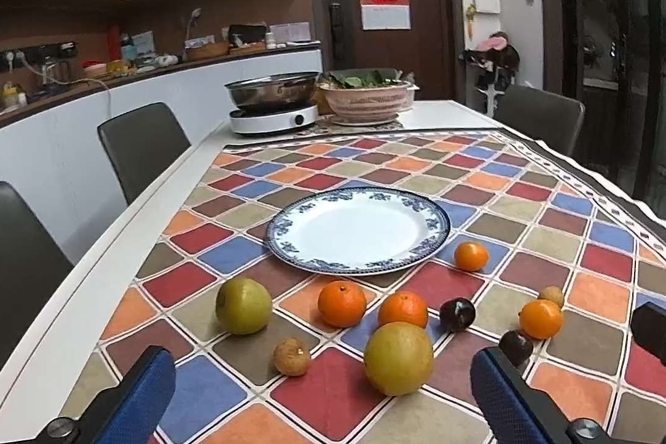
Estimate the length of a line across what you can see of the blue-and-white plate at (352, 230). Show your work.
Physical size ≈ 21.1 cm
Edge pixels: (267, 236), (449, 226)
Size in pixels = √((449 − 267)² + (236 − 226)²) = 182 px
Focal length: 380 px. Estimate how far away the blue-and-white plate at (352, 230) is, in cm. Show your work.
Distance from the camera = focal length × physical size ÷ size in pixels = 380 × 21.1 ÷ 182 = 44.1 cm
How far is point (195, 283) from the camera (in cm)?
38.6
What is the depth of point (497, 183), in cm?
55.5
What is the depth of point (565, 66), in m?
1.59
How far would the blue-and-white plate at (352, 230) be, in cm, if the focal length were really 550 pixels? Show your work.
Distance from the camera = focal length × physical size ÷ size in pixels = 550 × 21.1 ÷ 182 = 63.8 cm
